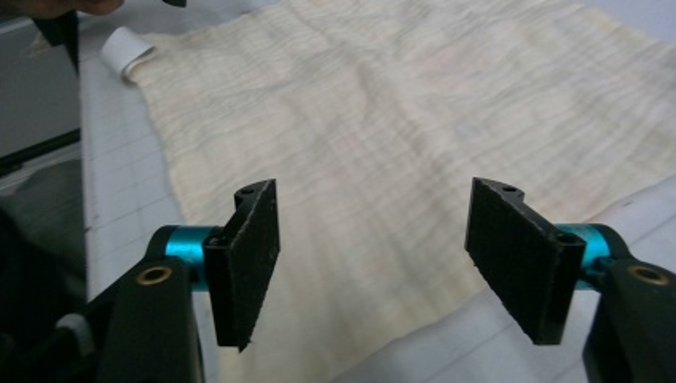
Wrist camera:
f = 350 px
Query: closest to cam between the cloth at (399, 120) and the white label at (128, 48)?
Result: The cloth
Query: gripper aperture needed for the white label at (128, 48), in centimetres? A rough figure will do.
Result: 3 centimetres
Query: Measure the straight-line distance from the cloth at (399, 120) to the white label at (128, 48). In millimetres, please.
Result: 215 millimetres
